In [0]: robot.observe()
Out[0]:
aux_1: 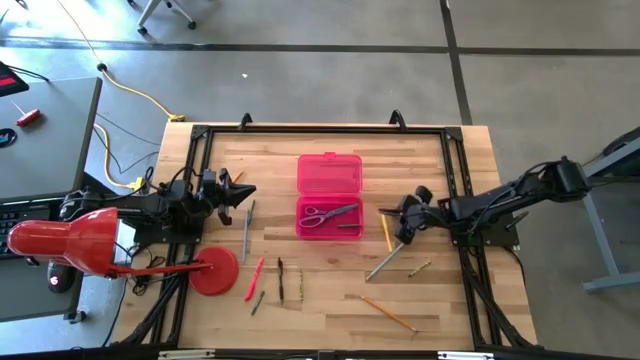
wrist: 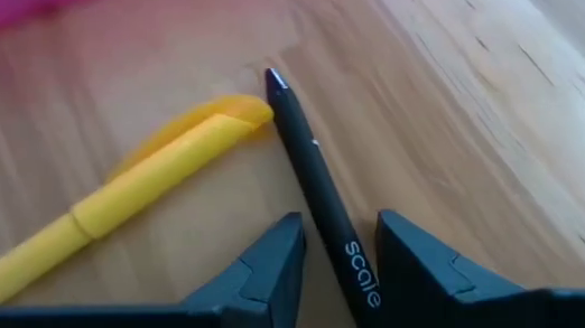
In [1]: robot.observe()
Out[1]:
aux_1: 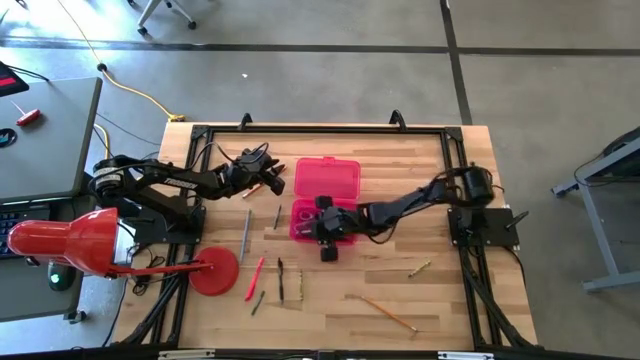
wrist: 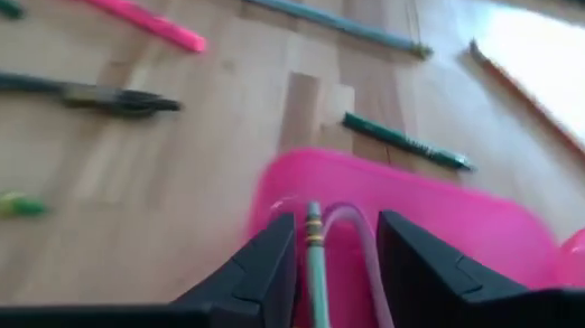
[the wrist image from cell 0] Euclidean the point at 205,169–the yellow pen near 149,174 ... 1.5 cm.
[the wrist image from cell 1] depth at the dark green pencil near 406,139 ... 22.2 cm.
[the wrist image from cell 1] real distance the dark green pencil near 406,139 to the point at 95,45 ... 19.1 cm.
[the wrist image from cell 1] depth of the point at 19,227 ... 15.0 cm.
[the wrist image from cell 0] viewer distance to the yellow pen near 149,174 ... 9.2 cm.
